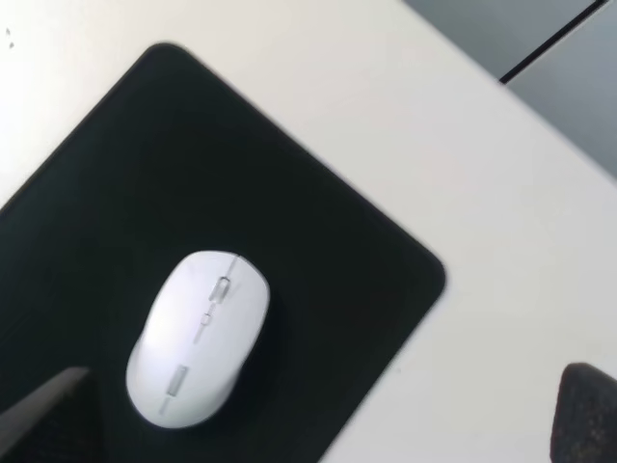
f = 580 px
1. How far does the mouse at 198,338 lie from the point of view of this shot (cm)?
Approx. 31.1 centimeters.
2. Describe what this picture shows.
A computer mouse rests on a dark pad with rounded corners on a pale tabletop, with dark gripper tips at the lower edges of the view.
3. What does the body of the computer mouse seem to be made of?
Smooth plastic
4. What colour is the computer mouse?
White
5. Camera-to-spot at pixel 487,285 range (cm)?
Approx. 38.4 centimeters.
